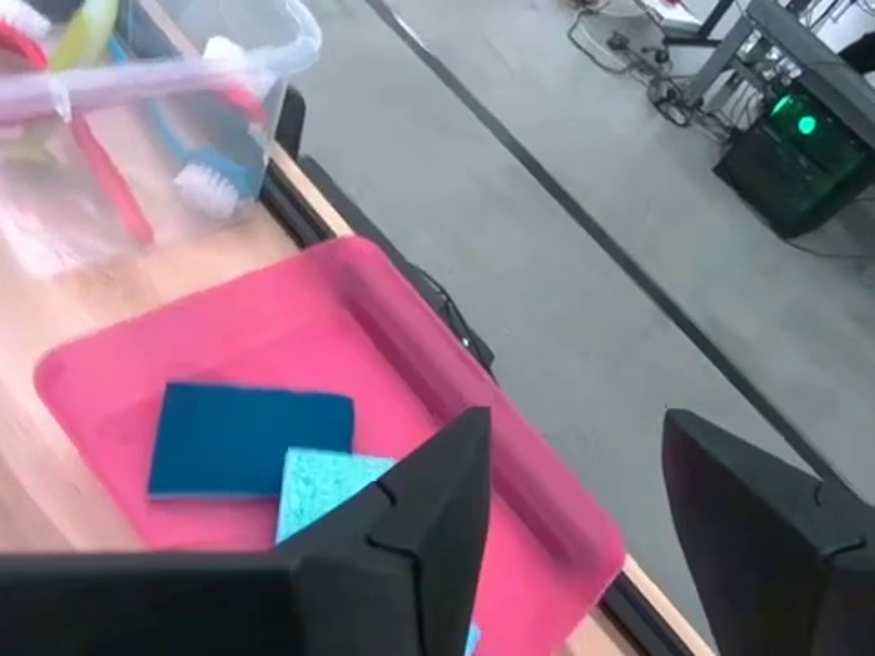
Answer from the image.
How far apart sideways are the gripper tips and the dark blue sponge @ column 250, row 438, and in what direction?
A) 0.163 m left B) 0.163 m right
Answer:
A
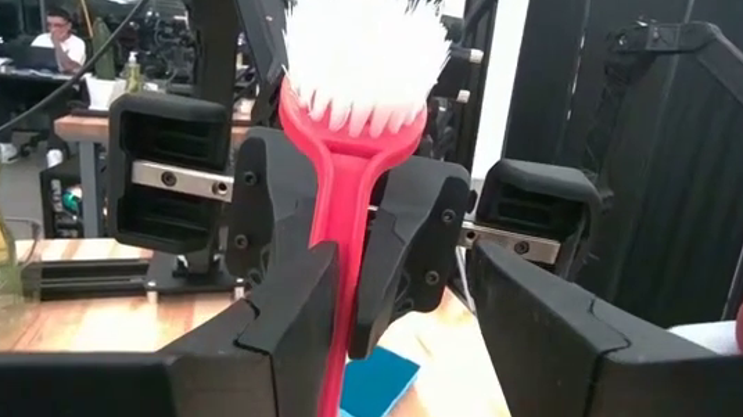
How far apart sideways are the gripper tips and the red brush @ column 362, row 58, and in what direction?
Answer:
0.011 m left.
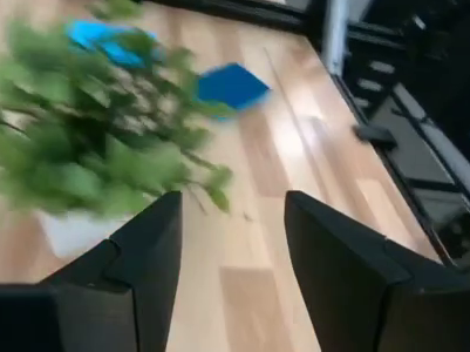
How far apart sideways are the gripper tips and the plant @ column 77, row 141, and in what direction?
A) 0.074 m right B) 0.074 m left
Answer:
B
